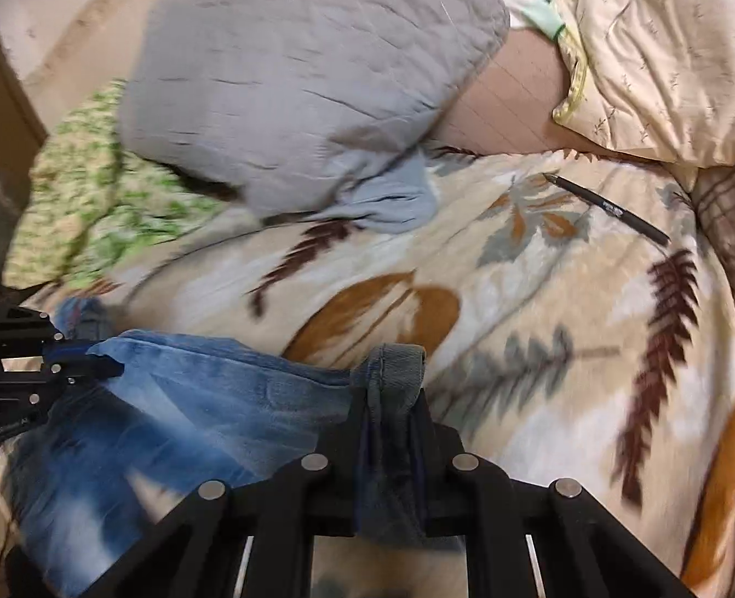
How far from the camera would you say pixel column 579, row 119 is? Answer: Roughly 29.5 centimetres
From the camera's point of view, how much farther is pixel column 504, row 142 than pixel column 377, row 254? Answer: Roughly 5.9 centimetres
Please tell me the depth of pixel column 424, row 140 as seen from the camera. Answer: Roughly 38.6 centimetres
